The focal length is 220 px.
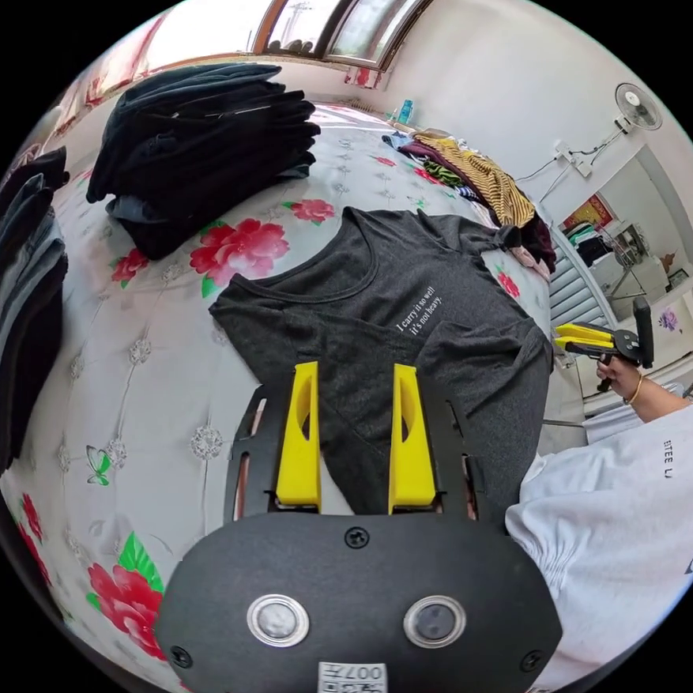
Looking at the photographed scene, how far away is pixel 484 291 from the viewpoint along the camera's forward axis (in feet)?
1.35

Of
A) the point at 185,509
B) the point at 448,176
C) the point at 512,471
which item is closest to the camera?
the point at 185,509

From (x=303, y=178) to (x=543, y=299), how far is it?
77.1 cm

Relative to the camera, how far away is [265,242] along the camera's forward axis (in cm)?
32.6

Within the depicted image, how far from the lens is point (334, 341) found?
264 mm

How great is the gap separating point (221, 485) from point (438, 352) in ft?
1.03

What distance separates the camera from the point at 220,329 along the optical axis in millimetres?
249

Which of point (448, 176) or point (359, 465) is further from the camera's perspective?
point (448, 176)

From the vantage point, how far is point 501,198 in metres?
0.59

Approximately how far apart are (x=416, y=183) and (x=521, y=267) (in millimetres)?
443

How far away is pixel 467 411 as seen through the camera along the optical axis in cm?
26.5

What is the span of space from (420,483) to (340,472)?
169 mm

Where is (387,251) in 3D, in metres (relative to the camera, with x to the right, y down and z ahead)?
(0.072, -0.172, 0.380)

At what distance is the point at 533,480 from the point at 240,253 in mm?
590

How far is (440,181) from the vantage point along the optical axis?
70.6 cm

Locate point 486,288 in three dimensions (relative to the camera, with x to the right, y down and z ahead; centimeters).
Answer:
(30.1, -13.2, 41.8)

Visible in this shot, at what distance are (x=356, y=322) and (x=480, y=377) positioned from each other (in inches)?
8.07

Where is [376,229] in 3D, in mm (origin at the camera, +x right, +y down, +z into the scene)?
(55, -227, 399)

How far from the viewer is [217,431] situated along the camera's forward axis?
0.658ft

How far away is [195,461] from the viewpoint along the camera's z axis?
0.18 m

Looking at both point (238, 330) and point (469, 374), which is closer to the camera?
point (238, 330)

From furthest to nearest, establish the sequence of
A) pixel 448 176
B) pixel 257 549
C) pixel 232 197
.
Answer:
pixel 448 176, pixel 232 197, pixel 257 549

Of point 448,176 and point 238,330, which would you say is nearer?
point 238,330
